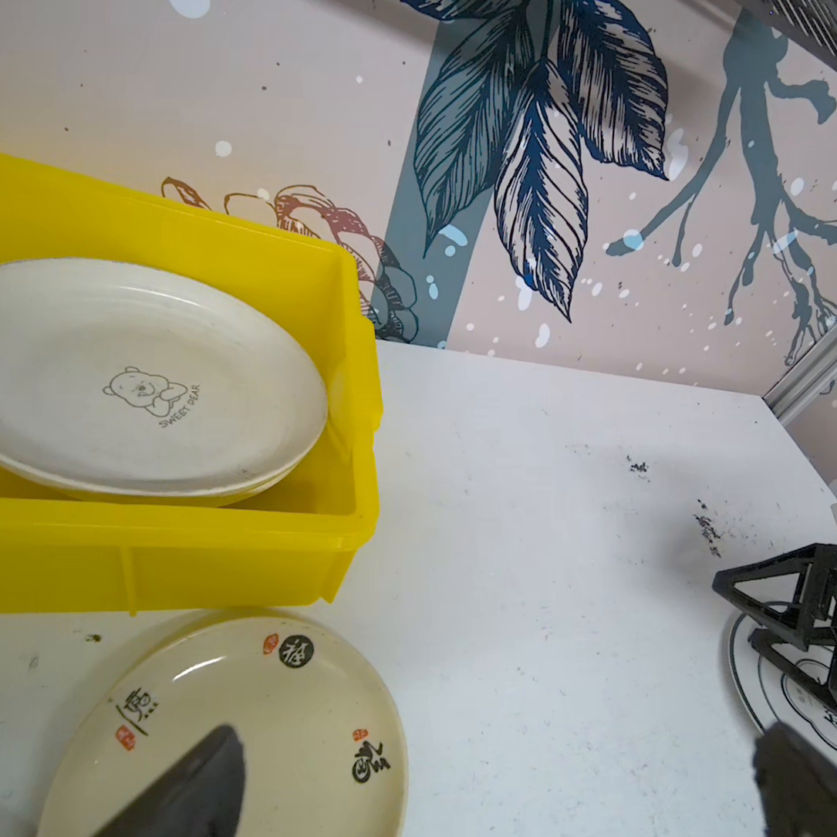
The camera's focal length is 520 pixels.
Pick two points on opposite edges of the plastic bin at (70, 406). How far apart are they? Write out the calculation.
Actual span ~ 24.8 cm
Edge pixels: (70, 173), (70, 610)
Span in pixels = 610 - 173 = 437 px
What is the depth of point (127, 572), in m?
0.241
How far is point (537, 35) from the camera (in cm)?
38.7
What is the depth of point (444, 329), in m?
0.547
